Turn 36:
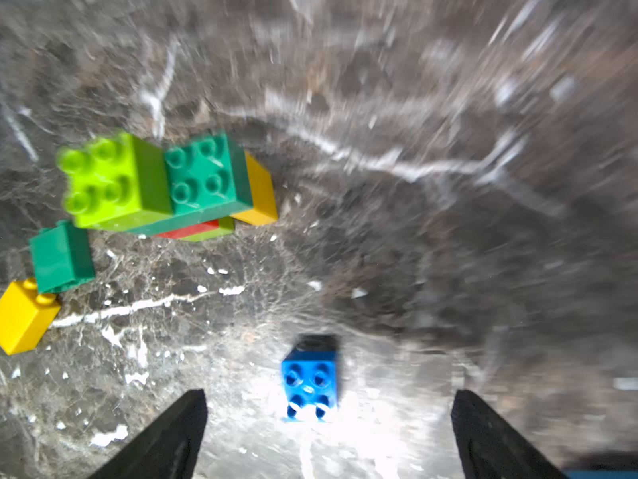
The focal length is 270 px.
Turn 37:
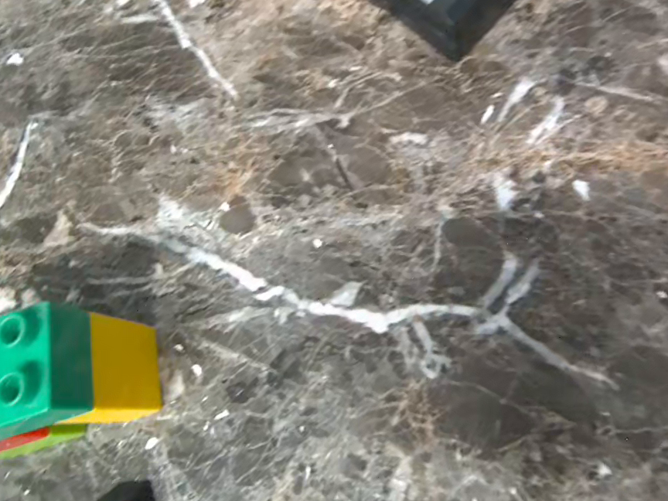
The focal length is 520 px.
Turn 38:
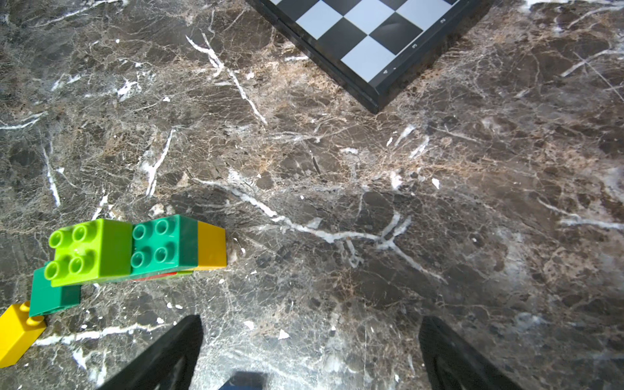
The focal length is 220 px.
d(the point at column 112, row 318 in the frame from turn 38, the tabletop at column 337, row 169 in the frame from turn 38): 23.6 cm
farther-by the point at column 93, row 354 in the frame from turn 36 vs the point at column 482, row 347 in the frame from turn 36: 4.9 cm
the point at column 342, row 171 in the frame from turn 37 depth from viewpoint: 22.9 cm
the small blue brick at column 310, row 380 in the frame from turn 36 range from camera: 15.1 cm
